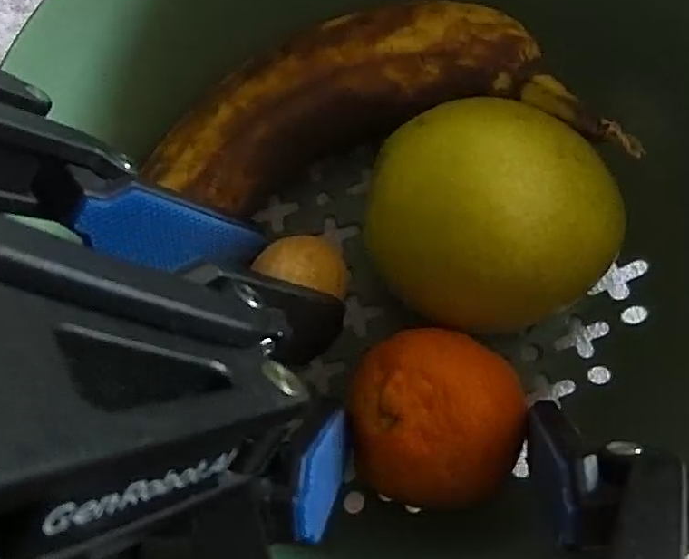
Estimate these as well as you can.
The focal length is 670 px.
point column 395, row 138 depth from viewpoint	171mm
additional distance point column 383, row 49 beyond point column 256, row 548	115mm
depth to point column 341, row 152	217mm
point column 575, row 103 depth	175mm
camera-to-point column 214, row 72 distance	203mm
